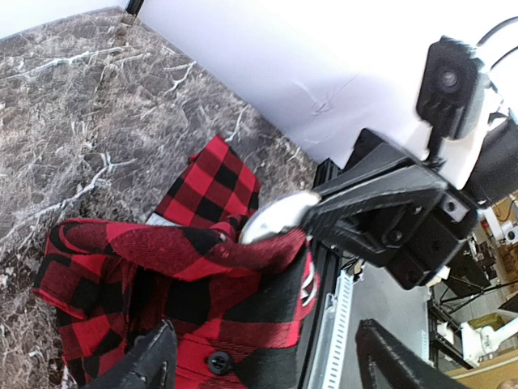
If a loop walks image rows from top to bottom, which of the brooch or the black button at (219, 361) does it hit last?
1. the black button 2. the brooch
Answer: 1
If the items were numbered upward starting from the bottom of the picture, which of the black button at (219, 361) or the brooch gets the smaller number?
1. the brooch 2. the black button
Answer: 2
